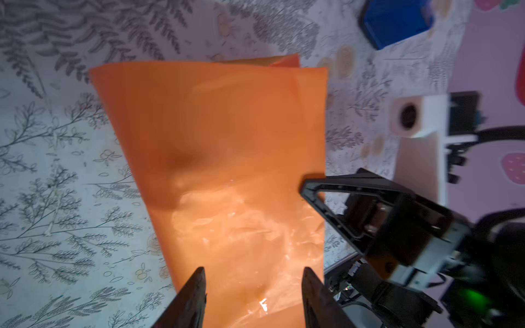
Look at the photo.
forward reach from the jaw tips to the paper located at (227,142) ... 6.0 cm
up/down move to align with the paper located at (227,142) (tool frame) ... up by 4.6 cm
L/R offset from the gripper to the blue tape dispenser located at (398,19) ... right by 17.1 cm
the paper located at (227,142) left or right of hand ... left
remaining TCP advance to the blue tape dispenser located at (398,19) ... 21.1 cm
